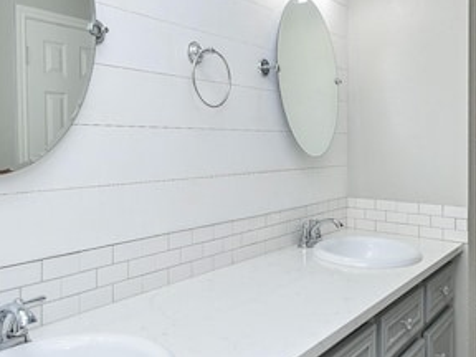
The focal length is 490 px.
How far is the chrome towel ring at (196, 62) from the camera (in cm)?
157.6
